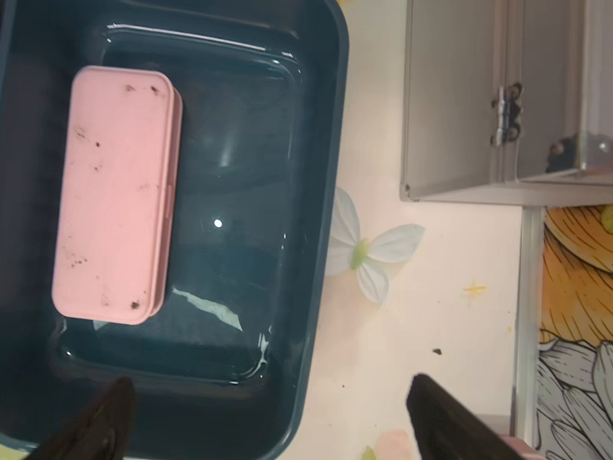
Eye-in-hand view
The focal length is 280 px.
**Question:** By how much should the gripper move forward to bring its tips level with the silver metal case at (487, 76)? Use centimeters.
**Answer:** approx. 13.0 cm

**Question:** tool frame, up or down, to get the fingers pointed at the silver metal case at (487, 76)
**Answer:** up

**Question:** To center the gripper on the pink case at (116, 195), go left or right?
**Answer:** left

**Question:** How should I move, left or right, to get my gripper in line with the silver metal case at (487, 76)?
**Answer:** right

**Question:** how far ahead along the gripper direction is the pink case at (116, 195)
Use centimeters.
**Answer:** approx. 16.2 cm

